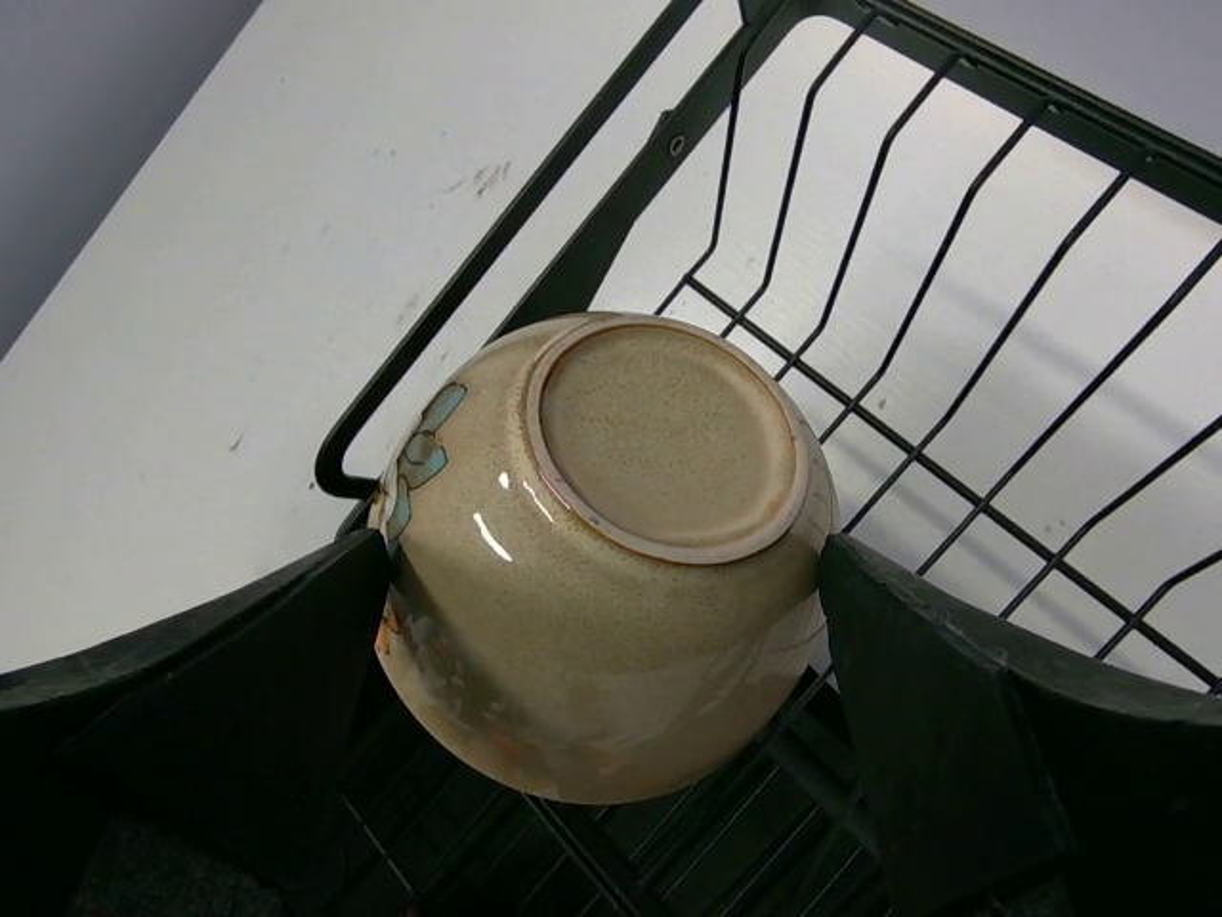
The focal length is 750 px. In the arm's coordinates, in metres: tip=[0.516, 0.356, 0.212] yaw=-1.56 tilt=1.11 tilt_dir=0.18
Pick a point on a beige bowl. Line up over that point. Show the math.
Beige bowl: pixel (608, 501)
Going straight down, the gripper lands at: (599, 548)
Error right in the image ≈ 0.006 m
Error up in the image ≈ 0.007 m
Image right, in the arm's axes = (cos(yaw), sin(yaw)) = (cos(-1.56), sin(-1.56)) = (0.011, -1.000)
Image up, in the arm's axes = (-sin(yaw), cos(yaw)) = (1.000, 0.011)
Move = error right × image right + error up × image up = 0.006 × (0.011, -1.000) + 0.007 × (1.000, 0.011) = (0.007, -0.006) m
New position = tip + move = (0.516, 0.356) + (0.007, -0.006) = (0.523, 0.350) m
Length of the move = √(0.007² + (-0.006)²) = 0.009 m
Lined up already (within 0.02 m)? 0.009 < 0.02, so yes
